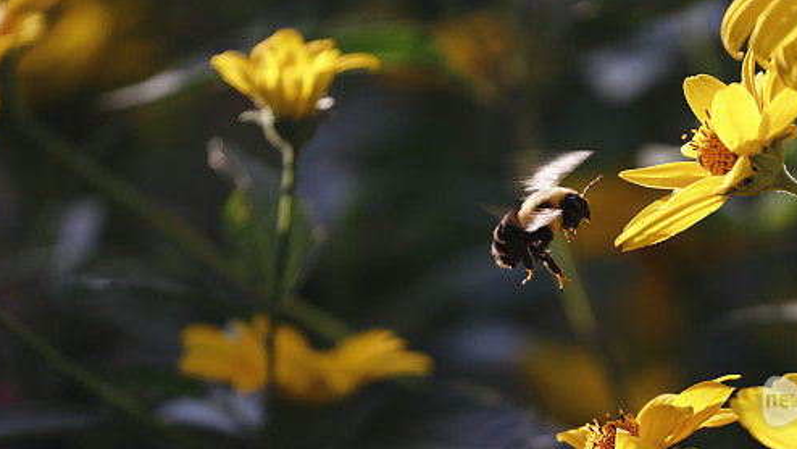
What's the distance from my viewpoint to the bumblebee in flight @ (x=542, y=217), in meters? 0.341
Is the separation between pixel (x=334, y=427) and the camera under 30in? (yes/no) yes
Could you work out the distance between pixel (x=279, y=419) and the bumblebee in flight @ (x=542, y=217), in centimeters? 13.7
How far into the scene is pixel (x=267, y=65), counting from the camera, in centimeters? 39.5
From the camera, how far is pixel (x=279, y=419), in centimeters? 45.6
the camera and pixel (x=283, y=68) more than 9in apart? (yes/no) yes
